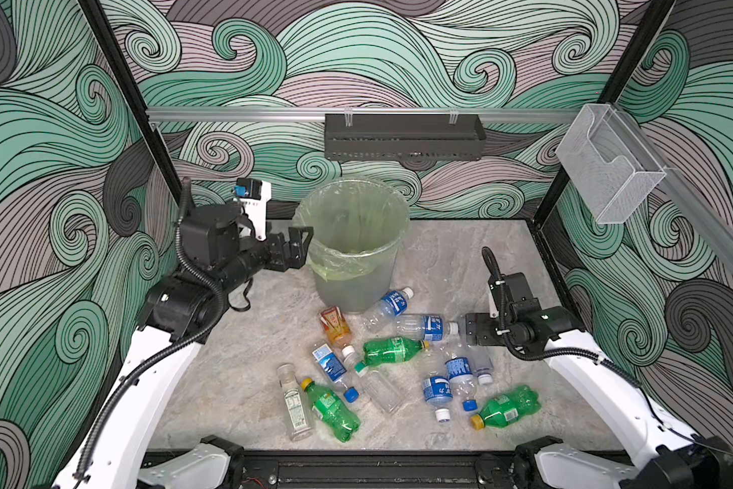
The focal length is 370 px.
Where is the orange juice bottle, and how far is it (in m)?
(331, 318), 0.934 m
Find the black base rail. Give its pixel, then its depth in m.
(359, 477), 0.765 m
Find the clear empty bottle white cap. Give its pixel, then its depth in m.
(380, 394), 0.865 m
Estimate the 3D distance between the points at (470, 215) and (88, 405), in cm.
118.6
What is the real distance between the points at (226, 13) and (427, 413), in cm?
100.1
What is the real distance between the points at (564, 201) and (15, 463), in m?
1.44
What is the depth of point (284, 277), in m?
1.07
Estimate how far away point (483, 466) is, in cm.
76.1
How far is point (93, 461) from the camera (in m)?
0.37
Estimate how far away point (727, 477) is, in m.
0.39
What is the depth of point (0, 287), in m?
0.59
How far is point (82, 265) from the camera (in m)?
0.78
